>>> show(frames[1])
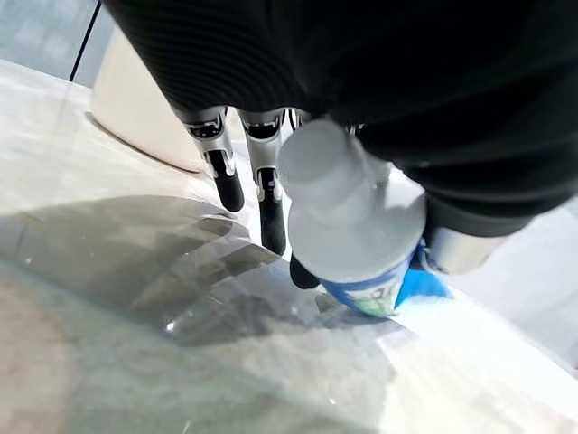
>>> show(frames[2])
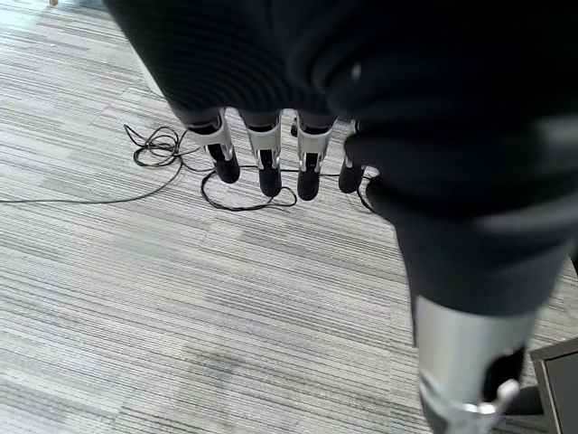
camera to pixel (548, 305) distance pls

0.709 m

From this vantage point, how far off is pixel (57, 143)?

0.802 m

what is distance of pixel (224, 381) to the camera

0.490 m

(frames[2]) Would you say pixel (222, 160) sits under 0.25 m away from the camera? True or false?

True

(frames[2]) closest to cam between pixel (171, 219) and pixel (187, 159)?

Pixel (171, 219)

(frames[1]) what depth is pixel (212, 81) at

0.078 m

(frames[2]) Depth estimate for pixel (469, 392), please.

0.082 m

